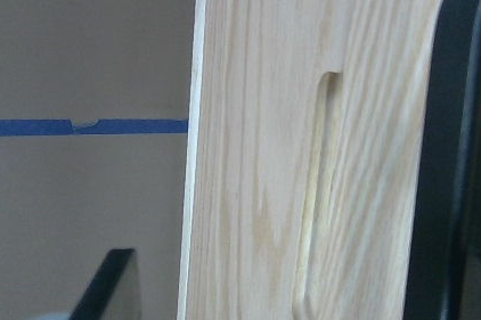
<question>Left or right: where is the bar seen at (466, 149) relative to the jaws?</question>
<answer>right</answer>
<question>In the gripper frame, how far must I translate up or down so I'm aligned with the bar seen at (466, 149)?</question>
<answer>4.1 centimetres up</answer>
